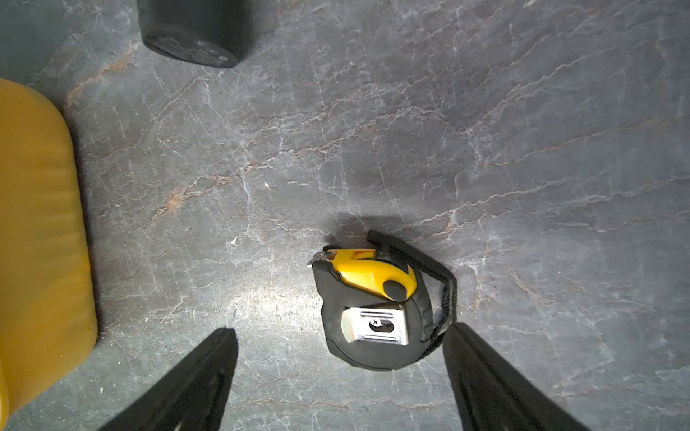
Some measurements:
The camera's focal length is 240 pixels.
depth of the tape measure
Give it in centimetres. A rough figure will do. About 13 cm.
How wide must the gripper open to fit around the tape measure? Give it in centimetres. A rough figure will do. About 8 cm.
